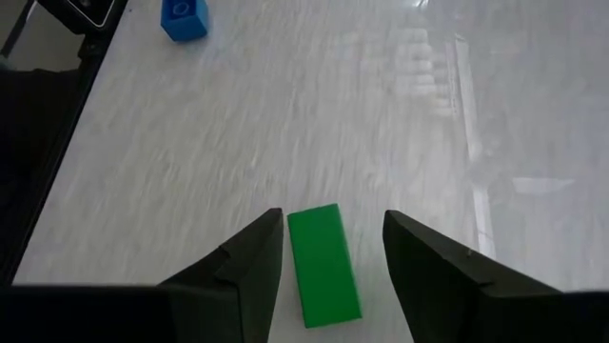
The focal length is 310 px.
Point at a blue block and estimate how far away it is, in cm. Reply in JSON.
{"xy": [183, 19], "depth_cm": 23.9}
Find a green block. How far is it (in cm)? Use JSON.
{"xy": [324, 265], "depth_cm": 16.4}
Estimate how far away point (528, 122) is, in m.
0.185
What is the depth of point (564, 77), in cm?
19.0
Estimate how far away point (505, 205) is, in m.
0.171
